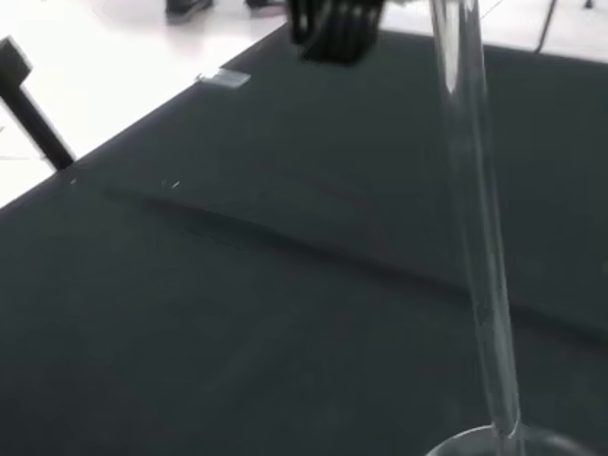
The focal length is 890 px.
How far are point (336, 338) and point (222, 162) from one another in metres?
0.22

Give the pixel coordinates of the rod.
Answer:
(481,245)

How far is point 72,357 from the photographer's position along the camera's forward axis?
506 millimetres

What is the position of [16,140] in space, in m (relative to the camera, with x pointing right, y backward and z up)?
(-0.734, -2.266, 0.224)

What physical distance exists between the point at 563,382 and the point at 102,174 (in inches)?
14.72

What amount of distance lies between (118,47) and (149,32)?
127 mm

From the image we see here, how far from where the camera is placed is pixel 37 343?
1.697 ft

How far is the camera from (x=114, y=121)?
2.29m

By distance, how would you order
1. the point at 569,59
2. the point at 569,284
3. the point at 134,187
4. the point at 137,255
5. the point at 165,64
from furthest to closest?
1. the point at 165,64
2. the point at 569,59
3. the point at 134,187
4. the point at 137,255
5. the point at 569,284

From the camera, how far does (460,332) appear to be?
0.50 meters

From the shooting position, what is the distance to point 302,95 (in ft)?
2.49

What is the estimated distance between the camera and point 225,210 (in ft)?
2.03

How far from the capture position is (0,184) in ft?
6.89

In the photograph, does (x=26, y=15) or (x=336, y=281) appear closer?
(x=336, y=281)

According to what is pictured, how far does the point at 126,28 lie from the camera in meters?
2.81

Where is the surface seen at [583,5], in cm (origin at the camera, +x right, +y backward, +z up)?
(84.6, -274.6, 67.7)

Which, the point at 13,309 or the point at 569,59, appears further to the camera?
the point at 569,59

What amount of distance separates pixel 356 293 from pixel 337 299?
0.041 feet
